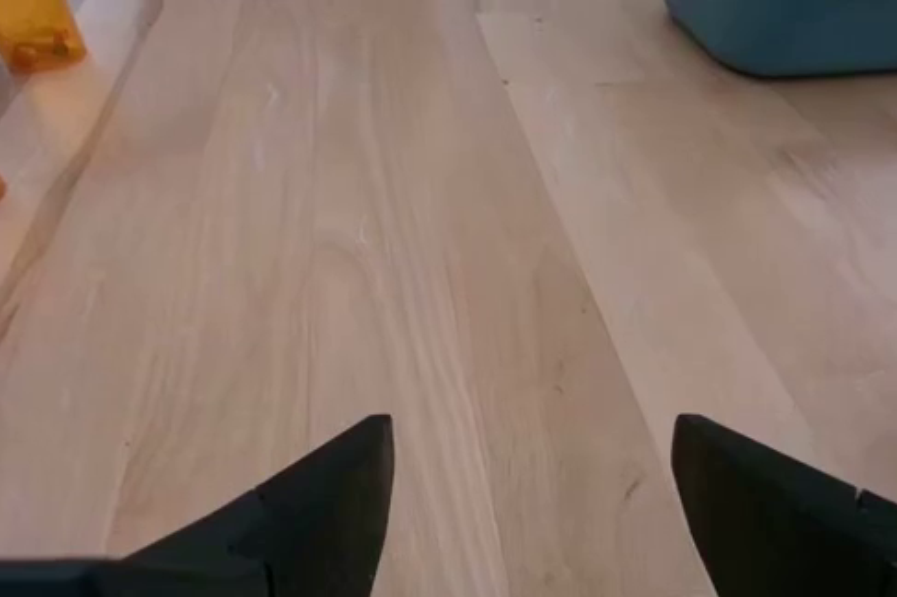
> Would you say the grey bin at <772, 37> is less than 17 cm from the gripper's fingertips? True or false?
false
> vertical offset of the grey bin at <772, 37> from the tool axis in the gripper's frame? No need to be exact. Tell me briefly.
Move 9 cm up.
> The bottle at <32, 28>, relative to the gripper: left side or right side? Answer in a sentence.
Horizontally, the bottle at <32, 28> is offset from the gripper to the left.
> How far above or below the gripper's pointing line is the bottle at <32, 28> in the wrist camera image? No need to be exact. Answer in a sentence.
In the eye-in-hand camera, the up/down gap between the gripper's aim and the bottle at <32, 28> is 9 cm up.
